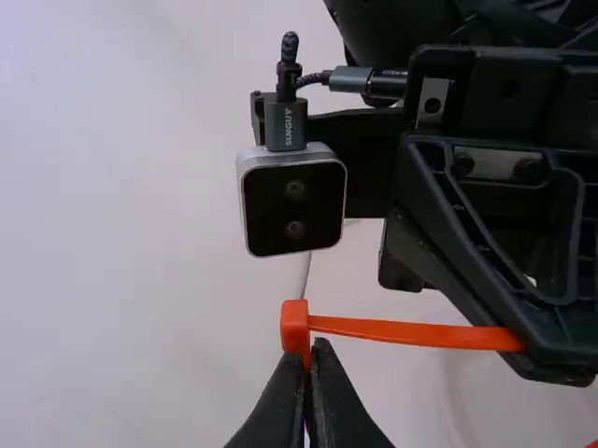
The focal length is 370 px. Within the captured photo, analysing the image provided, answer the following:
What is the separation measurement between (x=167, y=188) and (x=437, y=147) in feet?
1.78

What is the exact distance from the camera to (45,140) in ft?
1.44

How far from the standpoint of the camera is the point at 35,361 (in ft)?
1.07

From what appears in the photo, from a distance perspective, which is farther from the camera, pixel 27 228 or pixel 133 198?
pixel 133 198

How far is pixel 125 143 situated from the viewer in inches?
21.74

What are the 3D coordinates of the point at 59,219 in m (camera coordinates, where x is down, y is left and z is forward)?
(-0.009, 0.280, 0.408)

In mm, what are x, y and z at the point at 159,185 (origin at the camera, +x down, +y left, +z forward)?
(-67, 234, 577)

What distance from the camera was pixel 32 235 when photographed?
0.37 metres

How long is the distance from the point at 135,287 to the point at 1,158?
0.651ft

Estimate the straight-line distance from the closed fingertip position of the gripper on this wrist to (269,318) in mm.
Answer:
595

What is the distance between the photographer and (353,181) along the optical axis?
0.538ft

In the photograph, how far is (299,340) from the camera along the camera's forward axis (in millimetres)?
75

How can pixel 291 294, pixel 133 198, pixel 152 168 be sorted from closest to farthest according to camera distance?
pixel 133 198, pixel 152 168, pixel 291 294

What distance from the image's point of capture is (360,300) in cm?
68.9

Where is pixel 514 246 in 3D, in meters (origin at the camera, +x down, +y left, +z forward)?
(0.007, -0.073, 0.127)

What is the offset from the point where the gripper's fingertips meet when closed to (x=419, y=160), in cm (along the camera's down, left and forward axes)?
(-5.6, -3.5, 2.1)

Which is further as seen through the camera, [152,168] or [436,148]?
[152,168]

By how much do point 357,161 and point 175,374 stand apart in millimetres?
401

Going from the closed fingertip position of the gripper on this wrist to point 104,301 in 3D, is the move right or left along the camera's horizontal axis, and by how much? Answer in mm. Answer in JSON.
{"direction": "left", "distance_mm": 231}

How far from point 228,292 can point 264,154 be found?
492 millimetres

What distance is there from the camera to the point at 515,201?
12.0cm

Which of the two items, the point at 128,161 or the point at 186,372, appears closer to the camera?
the point at 186,372

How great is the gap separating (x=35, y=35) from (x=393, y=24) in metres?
0.55

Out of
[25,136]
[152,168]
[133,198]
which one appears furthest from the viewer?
[152,168]

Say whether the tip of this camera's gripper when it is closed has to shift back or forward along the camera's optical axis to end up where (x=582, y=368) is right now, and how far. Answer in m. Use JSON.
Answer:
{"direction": "back", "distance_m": 0.021}

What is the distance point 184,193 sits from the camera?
62.1 cm

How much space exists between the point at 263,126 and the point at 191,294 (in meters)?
0.43
